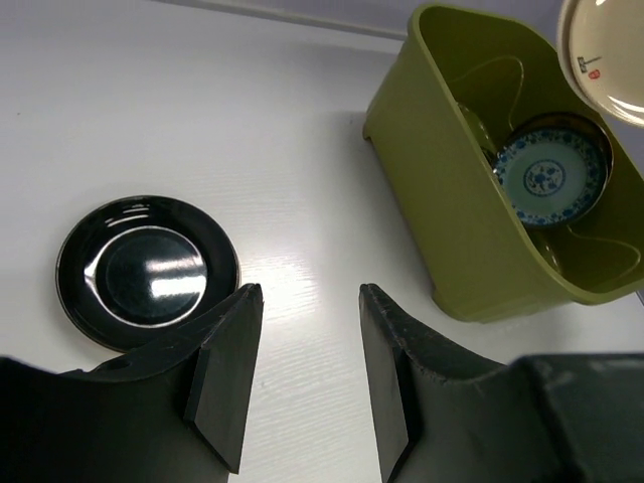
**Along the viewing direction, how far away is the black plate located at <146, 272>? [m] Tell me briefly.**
The black plate located at <146, 272> sits 0.342m from the camera.

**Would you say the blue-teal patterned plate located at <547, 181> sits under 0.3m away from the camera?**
no

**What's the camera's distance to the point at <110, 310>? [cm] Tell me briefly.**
Relative to the camera, the point at <110, 310> sits at a depth of 31.5cm.

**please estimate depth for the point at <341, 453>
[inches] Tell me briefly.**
In camera coordinates, the point at <341, 453> has a depth of 14.1in.

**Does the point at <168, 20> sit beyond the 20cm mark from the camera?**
yes

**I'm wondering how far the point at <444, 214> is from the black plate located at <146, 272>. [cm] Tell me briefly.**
The distance from the black plate located at <146, 272> to the point at <444, 214> is 30.6cm.

